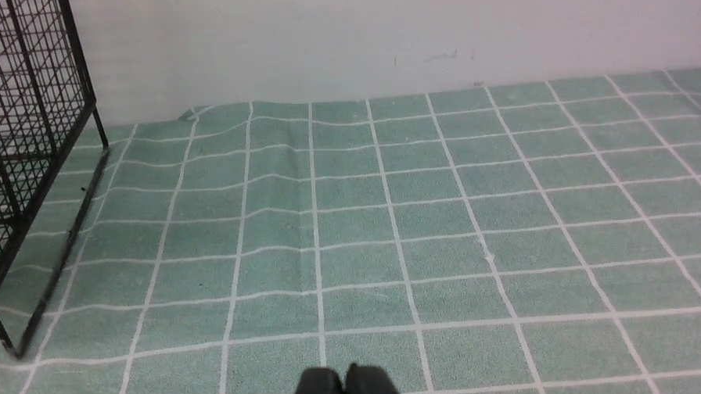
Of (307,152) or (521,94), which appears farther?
(521,94)

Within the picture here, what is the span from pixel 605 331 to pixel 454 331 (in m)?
0.073

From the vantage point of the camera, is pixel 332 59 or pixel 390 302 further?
pixel 332 59

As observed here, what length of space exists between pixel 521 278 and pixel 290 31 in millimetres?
272

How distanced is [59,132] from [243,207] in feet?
0.456

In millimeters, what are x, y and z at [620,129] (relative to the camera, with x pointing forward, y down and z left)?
(523, -48, -193)

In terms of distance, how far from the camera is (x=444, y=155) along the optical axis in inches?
19.98

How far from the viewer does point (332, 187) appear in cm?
47.9

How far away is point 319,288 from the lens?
0.392 metres

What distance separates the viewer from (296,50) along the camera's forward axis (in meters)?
0.558

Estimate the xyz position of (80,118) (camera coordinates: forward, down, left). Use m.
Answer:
(0.498, -0.055, 0.191)

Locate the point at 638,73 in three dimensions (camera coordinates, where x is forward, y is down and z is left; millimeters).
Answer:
(595, -99, -232)

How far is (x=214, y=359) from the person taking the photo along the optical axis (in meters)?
0.349

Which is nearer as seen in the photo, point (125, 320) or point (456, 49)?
point (125, 320)

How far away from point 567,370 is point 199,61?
36.3cm

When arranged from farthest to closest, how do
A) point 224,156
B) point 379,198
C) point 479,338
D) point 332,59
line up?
1. point 332,59
2. point 224,156
3. point 379,198
4. point 479,338

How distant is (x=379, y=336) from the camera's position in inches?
14.05

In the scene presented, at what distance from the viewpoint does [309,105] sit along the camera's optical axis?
1.897ft

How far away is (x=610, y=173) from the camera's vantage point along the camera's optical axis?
474 mm

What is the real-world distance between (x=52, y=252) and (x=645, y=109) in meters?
0.431

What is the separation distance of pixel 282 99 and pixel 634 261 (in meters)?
0.303

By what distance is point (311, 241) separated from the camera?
0.430 meters

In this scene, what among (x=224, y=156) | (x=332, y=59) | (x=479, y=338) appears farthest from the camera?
(x=332, y=59)
